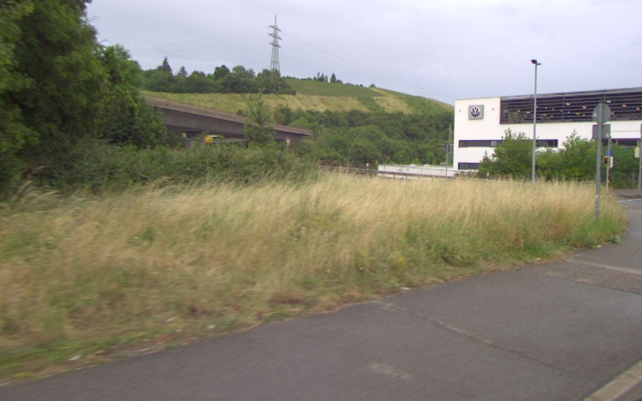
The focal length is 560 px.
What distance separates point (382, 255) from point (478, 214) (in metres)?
3.12

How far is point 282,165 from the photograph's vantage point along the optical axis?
752 inches

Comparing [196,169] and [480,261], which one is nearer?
[480,261]

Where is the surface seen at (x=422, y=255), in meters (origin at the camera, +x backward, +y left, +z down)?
(-7.19, -1.28, 0.67)

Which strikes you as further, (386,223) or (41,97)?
(41,97)

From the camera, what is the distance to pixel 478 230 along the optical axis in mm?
8387

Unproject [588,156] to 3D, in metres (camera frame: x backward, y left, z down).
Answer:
(-48.28, -22.68, -3.59)

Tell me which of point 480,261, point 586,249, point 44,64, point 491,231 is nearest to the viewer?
point 480,261

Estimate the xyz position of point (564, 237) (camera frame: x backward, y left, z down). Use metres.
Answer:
(-10.46, -4.46, 0.64)

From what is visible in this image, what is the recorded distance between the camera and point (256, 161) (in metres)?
18.7

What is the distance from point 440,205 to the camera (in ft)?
30.2

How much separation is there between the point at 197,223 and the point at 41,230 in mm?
2446

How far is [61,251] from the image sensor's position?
6.38 metres

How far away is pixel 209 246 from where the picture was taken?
7.30m

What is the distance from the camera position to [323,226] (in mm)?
7339

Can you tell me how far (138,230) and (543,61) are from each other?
114 feet

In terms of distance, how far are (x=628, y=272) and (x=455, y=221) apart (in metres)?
2.40

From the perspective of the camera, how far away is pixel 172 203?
10.3 meters

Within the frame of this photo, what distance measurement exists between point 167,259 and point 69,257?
1.13 metres

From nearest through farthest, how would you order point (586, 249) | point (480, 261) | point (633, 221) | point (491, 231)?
point (480, 261) → point (491, 231) → point (586, 249) → point (633, 221)

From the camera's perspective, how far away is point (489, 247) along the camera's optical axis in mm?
8139

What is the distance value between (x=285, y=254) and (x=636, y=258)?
582 cm
